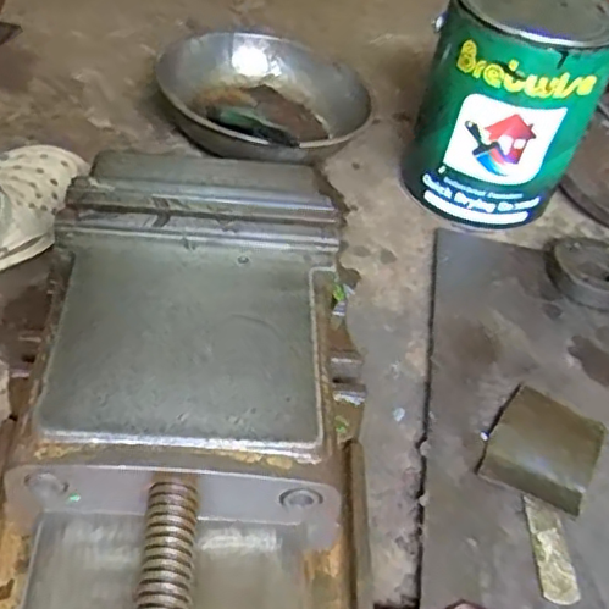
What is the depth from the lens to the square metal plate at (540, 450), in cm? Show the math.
Opposite edges: (490, 427), (595, 472)
Real size across the view ≈ 8.5 cm
Size in pixels = √((595 − 490)² + (472 − 427)²) = 114 px
Focal length ≈ 740 px
Distance = focal length × real size / size in pixels = 740 × 8.5 / 114 = 55.2 cm
